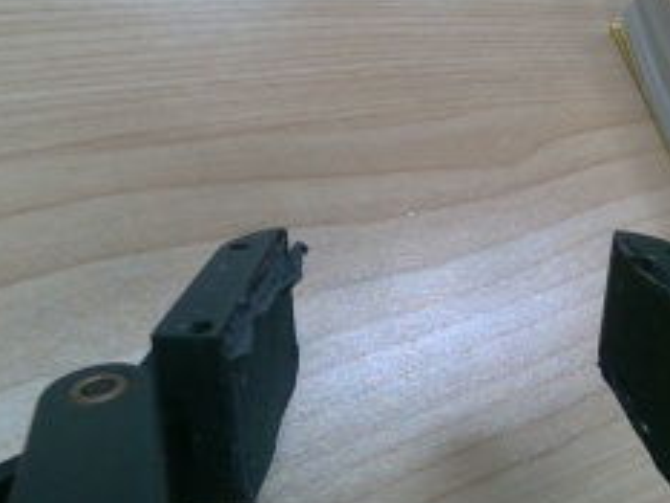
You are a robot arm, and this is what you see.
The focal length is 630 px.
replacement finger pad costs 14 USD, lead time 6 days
(1) I'd like the distance from the camera to the table seen at (234, 116). In inches, please. Reply in plain English.
Solution: Depth: 5.8 inches.
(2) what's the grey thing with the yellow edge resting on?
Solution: the wood-grain table
(3) Estimate the real-world distance between the table seen at (234, 116) and the surface at (622, 156). In inches, please. Reply in plain English.
Solution: Close to 4.1 inches.
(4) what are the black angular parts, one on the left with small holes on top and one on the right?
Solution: gripper fingers
(5) Give me the depth of the surface at (381, 403). In inches, please. Reply in plain English.
Solution: Somewhere near 4.6 inches.
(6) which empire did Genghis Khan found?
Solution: Genghis Khan founded the Mongol Empire.
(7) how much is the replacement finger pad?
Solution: The replacement finger pad costs 14 USD.
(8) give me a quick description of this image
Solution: Two black gripper fingers are open over a light wood-grain table, with part of a grey item with a yellow edge at the top right.
(9) how far the surface at (311, 366) from the surface at (484, 458)
In inches, please. Reply in plain English.
Solution: That's roughly 1.5 inches.
